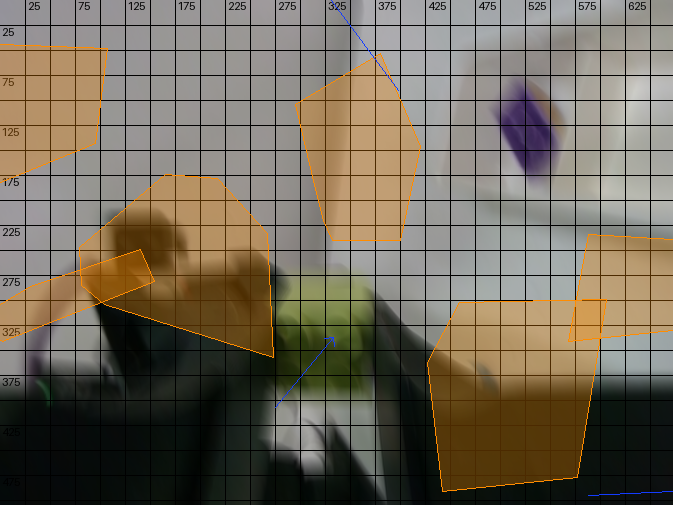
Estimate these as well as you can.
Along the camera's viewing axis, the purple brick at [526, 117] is 28.2 cm out.
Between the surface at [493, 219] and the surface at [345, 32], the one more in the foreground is the surface at [493, 219].
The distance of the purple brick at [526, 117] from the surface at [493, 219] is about 8.5 cm.
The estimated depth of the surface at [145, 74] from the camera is 67.2 cm.
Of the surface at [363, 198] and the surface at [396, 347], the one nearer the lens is the surface at [396, 347].
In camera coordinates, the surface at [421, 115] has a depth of 46.9 cm.
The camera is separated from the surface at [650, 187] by 21.8 cm.
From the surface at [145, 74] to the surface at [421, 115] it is 47.7 cm.
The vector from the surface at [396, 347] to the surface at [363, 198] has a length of 51.8 cm.
